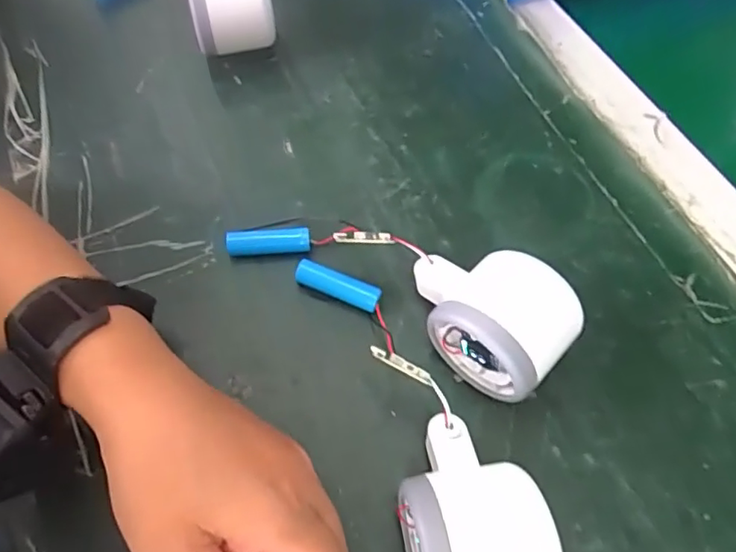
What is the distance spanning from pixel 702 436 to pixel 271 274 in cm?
24.2

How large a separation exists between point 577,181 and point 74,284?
0.981 ft

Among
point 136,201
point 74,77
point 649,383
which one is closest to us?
point 649,383

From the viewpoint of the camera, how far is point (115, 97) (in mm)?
384

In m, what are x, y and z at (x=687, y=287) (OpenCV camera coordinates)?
(0.182, 0.006, 0.334)

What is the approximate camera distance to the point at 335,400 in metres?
0.298

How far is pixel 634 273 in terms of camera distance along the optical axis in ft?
1.107

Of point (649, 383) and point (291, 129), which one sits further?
point (291, 129)

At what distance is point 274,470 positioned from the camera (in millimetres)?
217

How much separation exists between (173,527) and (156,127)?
273 millimetres

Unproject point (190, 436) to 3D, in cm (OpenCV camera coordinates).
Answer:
(-6.8, 6.1, 20.9)

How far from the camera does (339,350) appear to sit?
0.310 metres

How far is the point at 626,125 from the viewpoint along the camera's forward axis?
37.8 centimetres

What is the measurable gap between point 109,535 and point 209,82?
0.293 meters

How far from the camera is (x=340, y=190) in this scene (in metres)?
0.354

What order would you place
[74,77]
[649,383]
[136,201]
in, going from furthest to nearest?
1. [74,77]
2. [136,201]
3. [649,383]

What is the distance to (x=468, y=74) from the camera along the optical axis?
40.1 centimetres

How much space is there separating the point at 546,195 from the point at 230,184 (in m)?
0.202

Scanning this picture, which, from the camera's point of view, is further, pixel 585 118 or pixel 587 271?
pixel 585 118

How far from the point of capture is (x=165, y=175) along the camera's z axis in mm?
358

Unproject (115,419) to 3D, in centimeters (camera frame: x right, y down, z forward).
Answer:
(-9.6, 5.4, 20.7)

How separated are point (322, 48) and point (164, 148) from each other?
0.142 m
